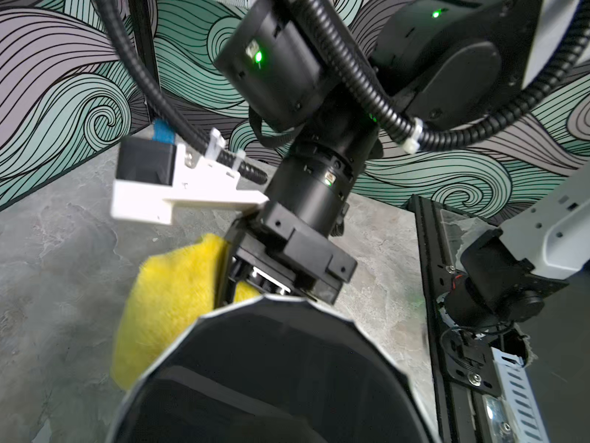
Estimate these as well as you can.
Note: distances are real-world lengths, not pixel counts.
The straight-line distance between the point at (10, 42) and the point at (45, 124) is 12.4 centimetres.
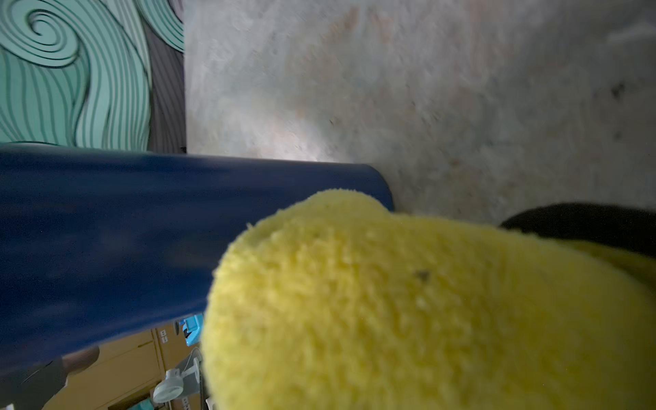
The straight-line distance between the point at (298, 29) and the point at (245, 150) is 15.8 centimetres.
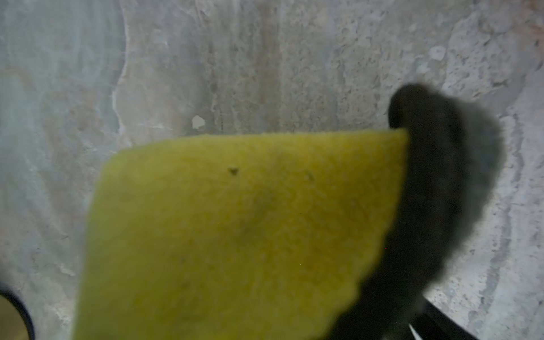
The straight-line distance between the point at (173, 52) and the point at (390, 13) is 11.2 centimetres.
